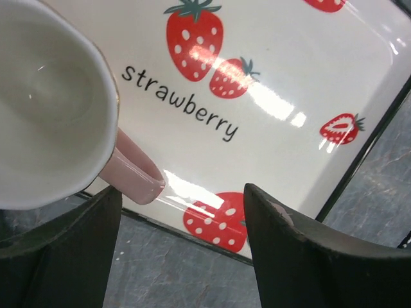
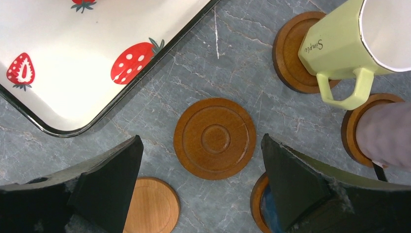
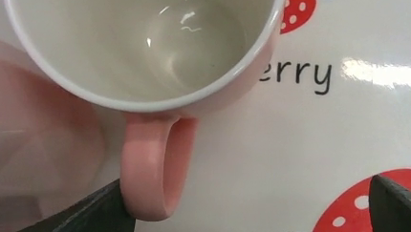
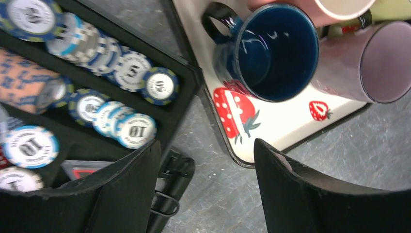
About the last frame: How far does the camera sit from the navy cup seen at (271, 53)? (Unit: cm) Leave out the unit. 25.9
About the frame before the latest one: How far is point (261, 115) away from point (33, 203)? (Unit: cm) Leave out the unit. 11.4
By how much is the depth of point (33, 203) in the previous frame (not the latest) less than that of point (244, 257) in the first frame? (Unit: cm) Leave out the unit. 13.0
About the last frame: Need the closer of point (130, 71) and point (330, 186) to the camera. point (330, 186)
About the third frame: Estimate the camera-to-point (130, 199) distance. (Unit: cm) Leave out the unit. 13.4
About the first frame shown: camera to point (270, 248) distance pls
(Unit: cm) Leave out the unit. 10.4
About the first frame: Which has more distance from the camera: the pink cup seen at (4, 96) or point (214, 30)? point (214, 30)
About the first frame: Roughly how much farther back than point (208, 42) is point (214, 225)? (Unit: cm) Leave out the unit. 4.5
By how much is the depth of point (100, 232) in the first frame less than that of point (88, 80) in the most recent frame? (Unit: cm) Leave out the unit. 8.1
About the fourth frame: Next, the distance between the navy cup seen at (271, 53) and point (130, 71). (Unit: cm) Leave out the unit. 16.7
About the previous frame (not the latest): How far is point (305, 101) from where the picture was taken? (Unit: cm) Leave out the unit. 21.2
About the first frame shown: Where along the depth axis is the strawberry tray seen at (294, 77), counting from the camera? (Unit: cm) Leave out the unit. 25.0
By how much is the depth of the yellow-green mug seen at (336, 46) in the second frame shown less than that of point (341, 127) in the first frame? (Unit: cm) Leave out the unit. 7.4
